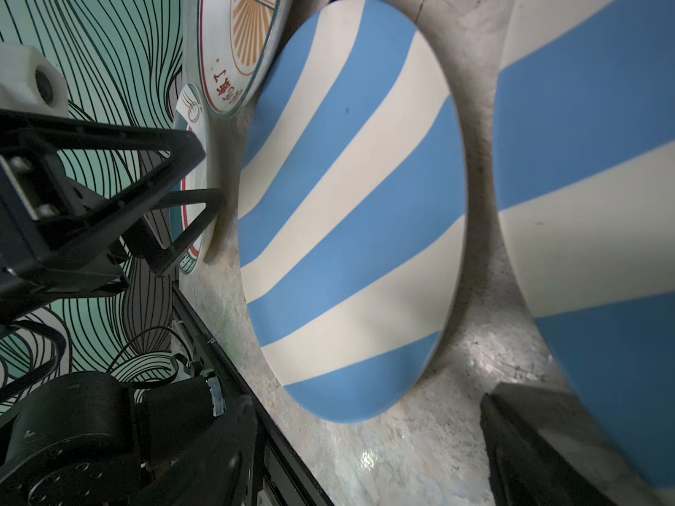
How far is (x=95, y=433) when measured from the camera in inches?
8.67

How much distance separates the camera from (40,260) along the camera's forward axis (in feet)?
0.417

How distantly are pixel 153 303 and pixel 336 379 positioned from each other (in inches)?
19.91

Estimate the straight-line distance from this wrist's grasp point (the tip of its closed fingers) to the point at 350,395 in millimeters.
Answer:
50

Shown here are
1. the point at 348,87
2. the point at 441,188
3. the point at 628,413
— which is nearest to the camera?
the point at 628,413

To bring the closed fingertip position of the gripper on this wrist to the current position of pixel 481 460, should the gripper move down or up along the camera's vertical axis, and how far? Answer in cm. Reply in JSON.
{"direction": "down", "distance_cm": 1.8}

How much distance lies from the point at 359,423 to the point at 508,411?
0.281 ft

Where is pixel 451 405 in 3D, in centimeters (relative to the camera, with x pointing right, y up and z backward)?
(4.3, -5.3, -10.4)

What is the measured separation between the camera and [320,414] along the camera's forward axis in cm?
16.0

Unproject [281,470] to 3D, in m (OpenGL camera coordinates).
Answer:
(-0.039, -0.148, -0.215)

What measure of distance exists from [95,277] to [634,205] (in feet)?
0.744

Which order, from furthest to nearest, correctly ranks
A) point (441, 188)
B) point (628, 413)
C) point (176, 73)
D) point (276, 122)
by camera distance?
point (176, 73)
point (276, 122)
point (441, 188)
point (628, 413)

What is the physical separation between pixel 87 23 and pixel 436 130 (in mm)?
583

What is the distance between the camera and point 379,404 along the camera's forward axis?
123 millimetres

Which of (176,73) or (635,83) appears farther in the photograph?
(176,73)

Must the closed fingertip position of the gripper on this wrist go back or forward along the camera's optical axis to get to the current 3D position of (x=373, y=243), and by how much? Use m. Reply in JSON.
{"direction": "forward", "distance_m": 0.035}

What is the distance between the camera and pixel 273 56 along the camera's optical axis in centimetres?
18.0

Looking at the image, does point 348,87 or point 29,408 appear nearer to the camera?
point 348,87

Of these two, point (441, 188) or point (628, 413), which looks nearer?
point (628, 413)

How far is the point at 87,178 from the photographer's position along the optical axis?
18.47 inches

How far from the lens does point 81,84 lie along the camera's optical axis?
450 mm

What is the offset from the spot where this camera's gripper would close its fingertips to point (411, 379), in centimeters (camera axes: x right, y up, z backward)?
(2.0, 0.4, -1.3)

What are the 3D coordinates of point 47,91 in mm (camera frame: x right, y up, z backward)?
(-180, 95, -198)

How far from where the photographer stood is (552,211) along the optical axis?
72mm

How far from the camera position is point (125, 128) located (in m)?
0.152

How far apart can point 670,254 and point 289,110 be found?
0.190m

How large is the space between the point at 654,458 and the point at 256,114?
0.243 m
